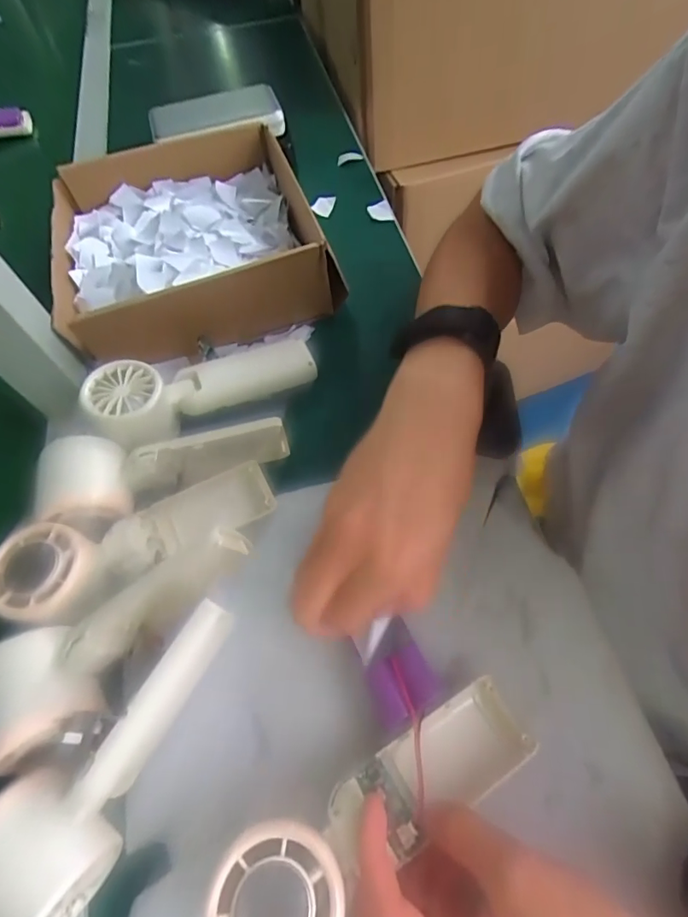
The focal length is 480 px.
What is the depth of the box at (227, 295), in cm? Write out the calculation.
Edge pixels: (51, 315), (331, 249)
Physical size ≈ 25.9 cm
Size in pixels = √((331 - 51)² + (315 - 249)²) = 288 px
Depth = focal length × physical size / size in pixels = 480 × 25.9 / 288 = 43.2 cm
